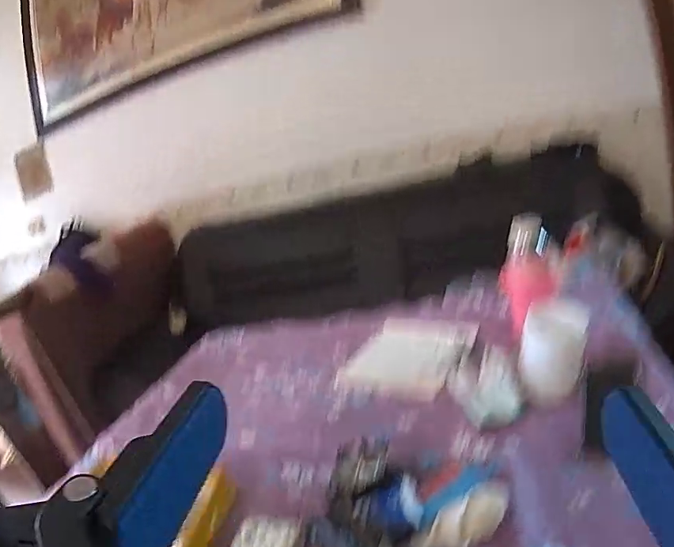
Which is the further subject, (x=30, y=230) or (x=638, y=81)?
(x=30, y=230)

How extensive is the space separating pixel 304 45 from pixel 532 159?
41.20 inches

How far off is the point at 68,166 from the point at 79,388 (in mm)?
1371

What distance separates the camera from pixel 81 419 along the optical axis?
117.4 cm

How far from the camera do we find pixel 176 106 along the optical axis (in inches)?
82.67

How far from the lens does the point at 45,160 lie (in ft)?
7.84

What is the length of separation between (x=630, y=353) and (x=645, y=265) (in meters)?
0.92

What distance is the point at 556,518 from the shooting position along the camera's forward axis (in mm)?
409

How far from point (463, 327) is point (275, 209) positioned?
1457mm

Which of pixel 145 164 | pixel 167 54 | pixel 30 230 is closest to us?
pixel 167 54

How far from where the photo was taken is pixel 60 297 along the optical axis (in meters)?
1.56

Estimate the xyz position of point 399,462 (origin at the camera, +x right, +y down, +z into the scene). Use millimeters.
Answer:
(72, 235, 567)

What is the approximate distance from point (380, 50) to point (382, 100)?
0.21 metres

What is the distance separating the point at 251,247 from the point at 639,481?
1955mm

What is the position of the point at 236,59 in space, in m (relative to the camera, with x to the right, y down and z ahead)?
(-0.469, -0.922, 1.962)

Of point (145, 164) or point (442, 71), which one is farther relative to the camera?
point (145, 164)

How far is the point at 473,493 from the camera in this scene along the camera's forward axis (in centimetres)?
41.8

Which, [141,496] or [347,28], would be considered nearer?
[141,496]

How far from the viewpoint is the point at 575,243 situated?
4.610 ft

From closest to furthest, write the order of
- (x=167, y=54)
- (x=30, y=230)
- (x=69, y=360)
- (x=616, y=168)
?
(x=69, y=360), (x=616, y=168), (x=167, y=54), (x=30, y=230)

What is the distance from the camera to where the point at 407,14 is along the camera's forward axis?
1.74 m

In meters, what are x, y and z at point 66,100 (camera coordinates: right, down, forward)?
(-1.496, -0.888, 2.220)

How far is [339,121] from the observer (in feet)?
6.41
